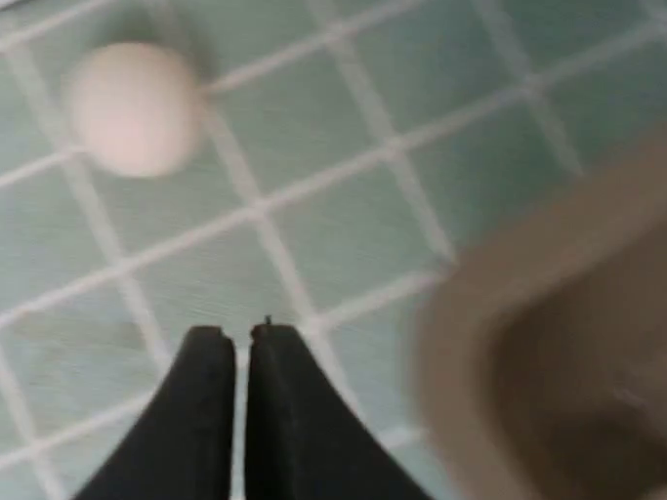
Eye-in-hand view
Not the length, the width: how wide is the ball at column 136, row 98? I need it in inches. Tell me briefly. About 1.6 inches, judging by the image.
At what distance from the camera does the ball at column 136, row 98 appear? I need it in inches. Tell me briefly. 10.5 inches from the camera.
